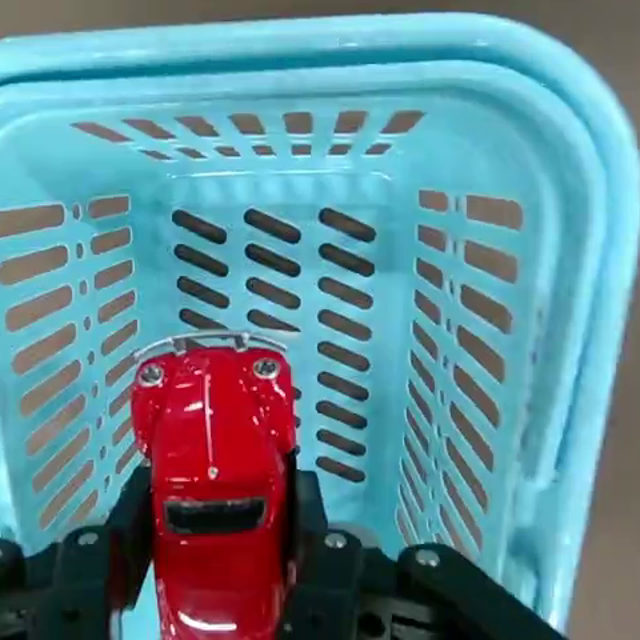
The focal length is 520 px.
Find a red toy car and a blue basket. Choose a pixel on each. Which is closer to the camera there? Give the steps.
Red toy car: pixel (214, 416), depth ≈ 13.6 cm
Blue basket: pixel (406, 194), depth ≈ 30.7 cm
Comparison: 13.6 < 30.7
Closer to the camera: red toy car
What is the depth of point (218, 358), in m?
0.144
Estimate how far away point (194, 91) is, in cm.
14.2
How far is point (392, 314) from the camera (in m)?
0.336
